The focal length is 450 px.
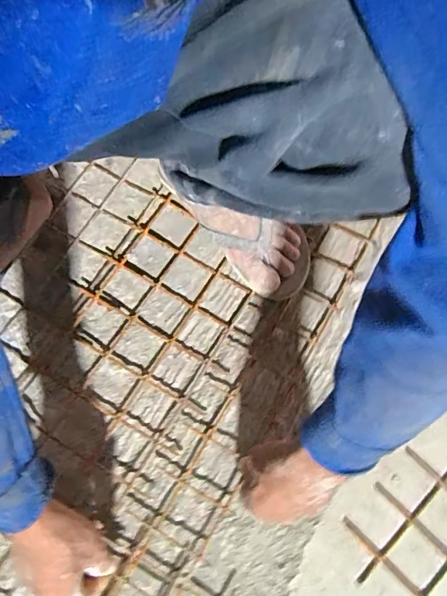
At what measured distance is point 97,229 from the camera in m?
0.623

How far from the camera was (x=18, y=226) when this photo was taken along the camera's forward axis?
1.716 ft

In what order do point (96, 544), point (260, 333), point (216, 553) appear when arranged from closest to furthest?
point (96, 544) → point (216, 553) → point (260, 333)

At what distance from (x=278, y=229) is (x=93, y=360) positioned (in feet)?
0.936

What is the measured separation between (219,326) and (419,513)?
0.311 metres

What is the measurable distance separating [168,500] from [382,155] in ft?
1.412

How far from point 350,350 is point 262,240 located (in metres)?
0.284

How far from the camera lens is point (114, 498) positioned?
496mm

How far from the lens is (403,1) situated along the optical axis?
162 mm

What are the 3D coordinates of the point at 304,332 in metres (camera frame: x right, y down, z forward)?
(0.104, 0.045, 0.577)

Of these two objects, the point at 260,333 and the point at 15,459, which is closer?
the point at 15,459

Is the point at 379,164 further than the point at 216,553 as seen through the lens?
No

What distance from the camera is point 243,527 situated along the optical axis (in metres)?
0.485

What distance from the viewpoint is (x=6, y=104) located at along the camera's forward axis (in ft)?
0.931

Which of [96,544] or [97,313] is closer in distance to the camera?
[96,544]

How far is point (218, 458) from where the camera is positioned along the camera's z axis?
518 millimetres

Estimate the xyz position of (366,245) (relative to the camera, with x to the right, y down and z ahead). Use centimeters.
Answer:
(19.3, -6.9, 61.5)

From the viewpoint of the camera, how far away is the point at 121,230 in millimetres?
625

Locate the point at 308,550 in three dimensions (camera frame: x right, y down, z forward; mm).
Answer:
(92, 274, 471)

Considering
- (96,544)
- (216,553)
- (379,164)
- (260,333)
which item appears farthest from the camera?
(260,333)

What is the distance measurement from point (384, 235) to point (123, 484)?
46.3 centimetres

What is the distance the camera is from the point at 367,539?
471 millimetres

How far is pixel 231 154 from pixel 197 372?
35.3cm
